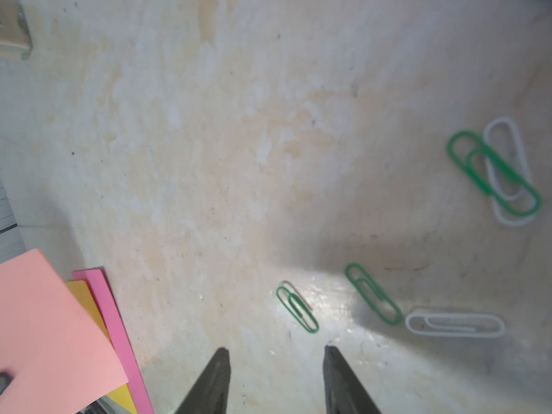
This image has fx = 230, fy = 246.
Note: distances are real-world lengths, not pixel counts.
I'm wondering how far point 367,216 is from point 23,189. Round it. About 23 in
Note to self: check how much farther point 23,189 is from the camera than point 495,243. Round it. About 14 in
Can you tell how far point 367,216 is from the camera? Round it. About 3 in
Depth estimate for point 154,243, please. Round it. About 7 in
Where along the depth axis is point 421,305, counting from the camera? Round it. About 3 in
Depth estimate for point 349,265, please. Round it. About 4 in
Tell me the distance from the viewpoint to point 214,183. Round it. About 5 in
